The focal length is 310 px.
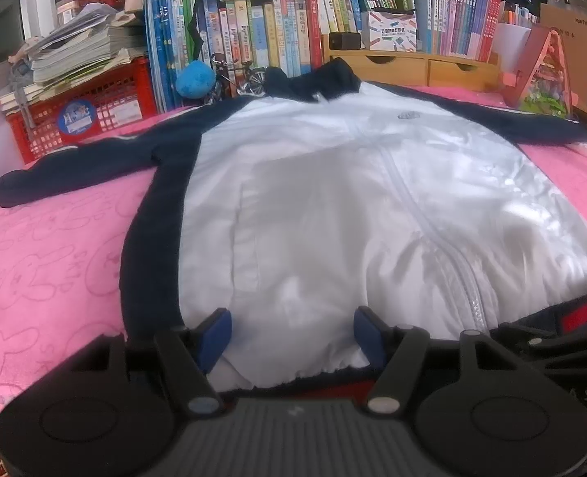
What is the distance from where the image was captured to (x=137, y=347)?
8.3 cm

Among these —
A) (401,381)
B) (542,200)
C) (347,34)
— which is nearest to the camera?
(401,381)

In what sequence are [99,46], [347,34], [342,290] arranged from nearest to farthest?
[342,290], [99,46], [347,34]

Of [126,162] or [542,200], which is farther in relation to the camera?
[126,162]

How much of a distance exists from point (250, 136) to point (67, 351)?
0.30 metres

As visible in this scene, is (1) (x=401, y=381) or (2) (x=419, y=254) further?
(2) (x=419, y=254)

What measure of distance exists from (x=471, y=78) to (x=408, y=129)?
465 millimetres

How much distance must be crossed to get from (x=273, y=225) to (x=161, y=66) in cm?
50.2

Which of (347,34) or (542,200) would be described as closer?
(542,200)

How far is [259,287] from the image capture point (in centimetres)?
16.8

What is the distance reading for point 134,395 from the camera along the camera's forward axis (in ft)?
0.19

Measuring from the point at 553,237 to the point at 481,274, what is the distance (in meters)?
0.10

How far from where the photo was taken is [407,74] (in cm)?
59.1

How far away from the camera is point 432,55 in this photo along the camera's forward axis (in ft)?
1.88

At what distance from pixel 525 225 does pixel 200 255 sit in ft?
0.82

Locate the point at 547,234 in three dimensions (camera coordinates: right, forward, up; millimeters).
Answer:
(211, 190, 4)

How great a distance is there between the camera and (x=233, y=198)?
0.843 feet

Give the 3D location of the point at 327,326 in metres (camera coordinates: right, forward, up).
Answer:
(0.017, 0.147, -0.043)

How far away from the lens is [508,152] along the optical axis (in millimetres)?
296

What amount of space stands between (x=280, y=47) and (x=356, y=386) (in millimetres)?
646

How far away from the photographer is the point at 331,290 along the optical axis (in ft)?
0.52

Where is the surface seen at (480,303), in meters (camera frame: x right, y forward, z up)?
(0.112, 0.157, -0.039)

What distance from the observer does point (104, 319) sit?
180 millimetres
